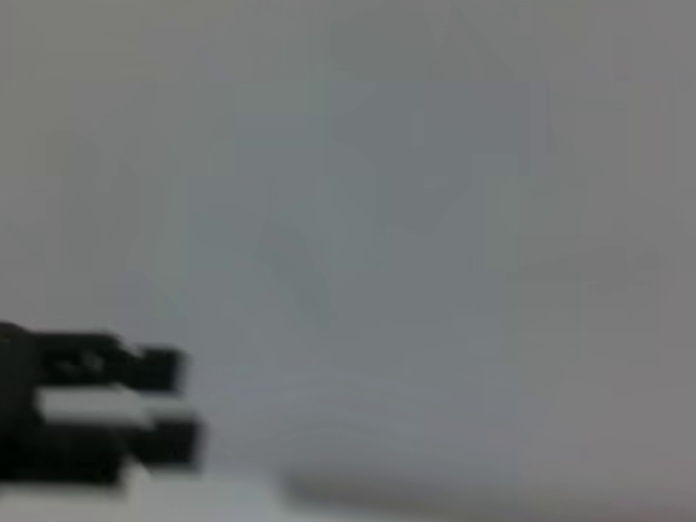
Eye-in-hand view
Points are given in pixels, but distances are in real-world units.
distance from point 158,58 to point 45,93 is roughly 9 cm
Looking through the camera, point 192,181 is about 56 cm away.
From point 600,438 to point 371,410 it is 14 cm.
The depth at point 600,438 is 53 cm.
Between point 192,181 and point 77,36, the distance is 11 cm.
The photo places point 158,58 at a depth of 53 cm.
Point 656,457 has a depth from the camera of 52 cm.
